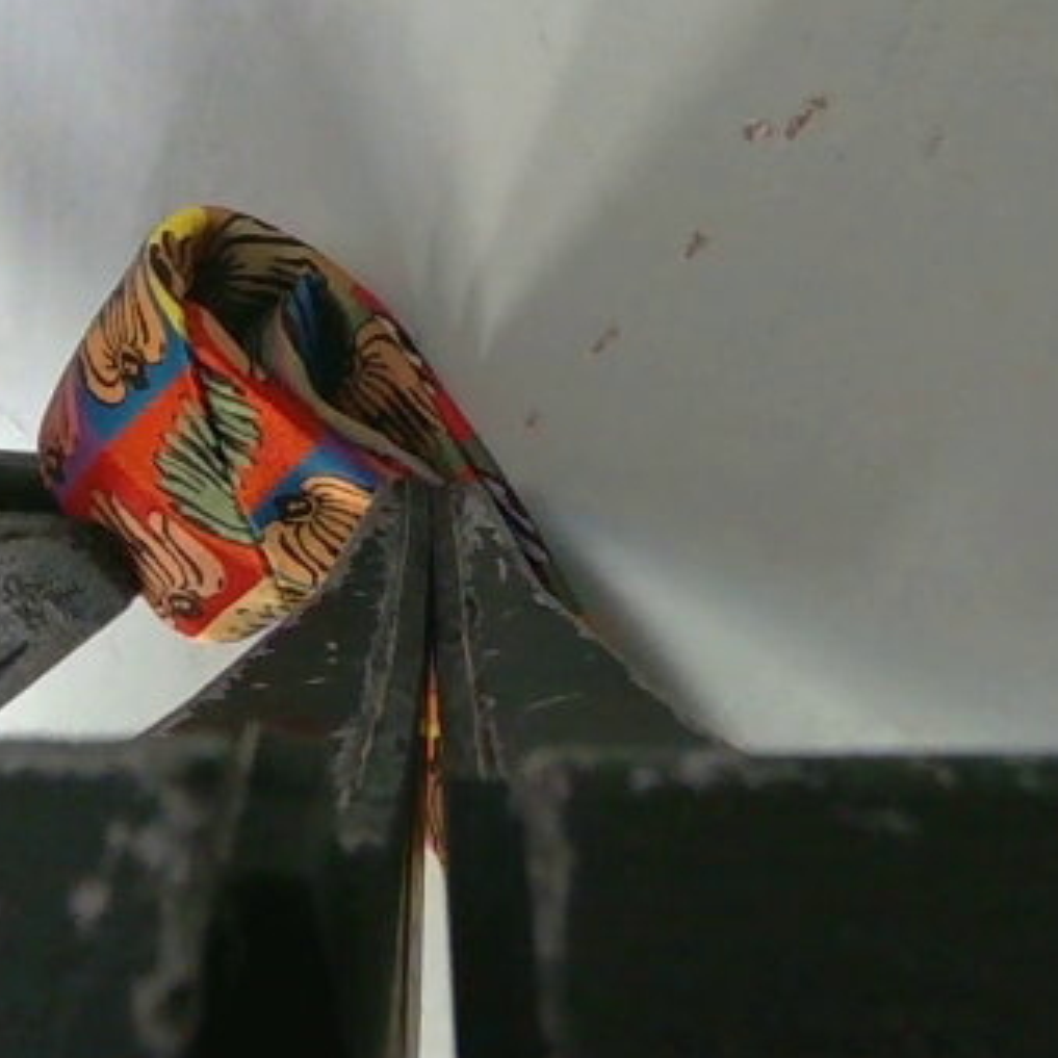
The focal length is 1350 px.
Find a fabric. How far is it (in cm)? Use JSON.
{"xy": [254, 401], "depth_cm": 14.0}
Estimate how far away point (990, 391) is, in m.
0.108
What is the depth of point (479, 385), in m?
0.148
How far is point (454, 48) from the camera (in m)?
0.138
